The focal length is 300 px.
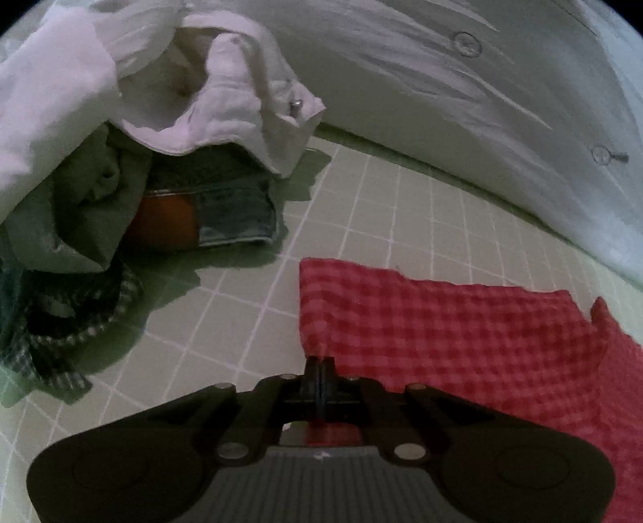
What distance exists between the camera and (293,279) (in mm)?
218

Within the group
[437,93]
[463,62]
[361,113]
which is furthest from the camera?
[361,113]

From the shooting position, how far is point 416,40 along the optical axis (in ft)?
0.67

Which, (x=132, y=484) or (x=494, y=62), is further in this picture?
(x=494, y=62)

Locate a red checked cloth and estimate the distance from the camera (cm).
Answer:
[462, 326], 20.9 cm

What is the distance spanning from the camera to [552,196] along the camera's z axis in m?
0.27

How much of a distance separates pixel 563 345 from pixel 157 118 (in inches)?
14.12

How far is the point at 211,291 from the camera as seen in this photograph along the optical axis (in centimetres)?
20.4

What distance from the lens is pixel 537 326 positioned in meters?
0.21

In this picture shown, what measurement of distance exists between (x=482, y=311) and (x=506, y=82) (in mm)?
225

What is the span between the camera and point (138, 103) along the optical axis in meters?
0.14

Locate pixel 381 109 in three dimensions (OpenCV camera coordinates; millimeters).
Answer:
(59, -198, 280)

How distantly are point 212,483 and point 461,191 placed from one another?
13.95 inches

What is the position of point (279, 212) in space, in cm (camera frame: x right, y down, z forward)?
(-4.0, -7.0, 25.3)

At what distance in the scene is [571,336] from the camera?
200mm

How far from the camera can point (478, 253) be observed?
25.9 centimetres

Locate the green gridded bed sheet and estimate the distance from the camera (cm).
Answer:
(362, 217), 26.3 cm

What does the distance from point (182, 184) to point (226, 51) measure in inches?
3.74

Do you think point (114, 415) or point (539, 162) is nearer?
point (114, 415)
